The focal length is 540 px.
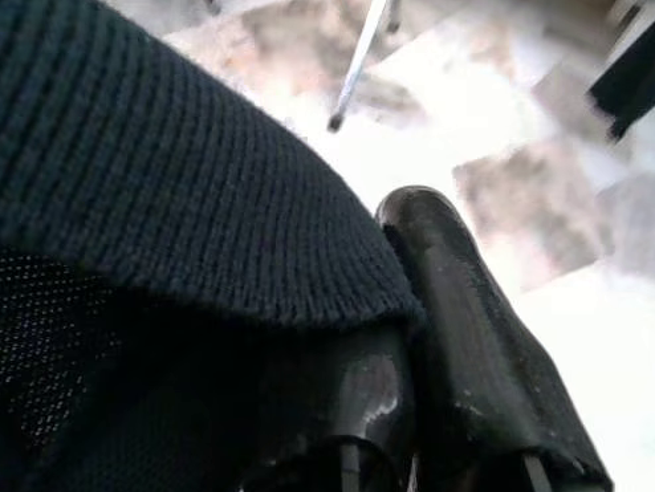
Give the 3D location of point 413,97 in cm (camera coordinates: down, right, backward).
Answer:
(-30.9, 17.7, -113.6)

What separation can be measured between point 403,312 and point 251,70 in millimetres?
1088

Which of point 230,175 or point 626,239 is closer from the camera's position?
point 230,175

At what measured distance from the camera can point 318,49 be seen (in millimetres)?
1159

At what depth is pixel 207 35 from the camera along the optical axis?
1.11m

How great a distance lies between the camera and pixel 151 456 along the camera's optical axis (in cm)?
6.6

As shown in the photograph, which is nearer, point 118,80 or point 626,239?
point 118,80

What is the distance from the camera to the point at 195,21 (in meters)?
1.12

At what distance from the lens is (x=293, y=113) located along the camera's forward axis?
103.5 cm

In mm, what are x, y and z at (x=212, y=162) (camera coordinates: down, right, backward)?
(-9, -12, -57)

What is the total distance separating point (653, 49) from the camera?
0.91m

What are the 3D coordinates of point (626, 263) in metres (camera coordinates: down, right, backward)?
(0.032, 0.542, -1.000)

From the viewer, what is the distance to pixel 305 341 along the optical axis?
0.189 ft

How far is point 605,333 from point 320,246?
38.58 inches

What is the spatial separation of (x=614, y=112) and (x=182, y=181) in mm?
1067

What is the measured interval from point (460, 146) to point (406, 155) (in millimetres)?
124

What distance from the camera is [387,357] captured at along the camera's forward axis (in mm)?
56

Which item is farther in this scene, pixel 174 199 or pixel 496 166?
pixel 496 166

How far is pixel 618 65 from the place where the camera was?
0.95 m

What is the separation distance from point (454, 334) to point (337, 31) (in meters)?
1.25
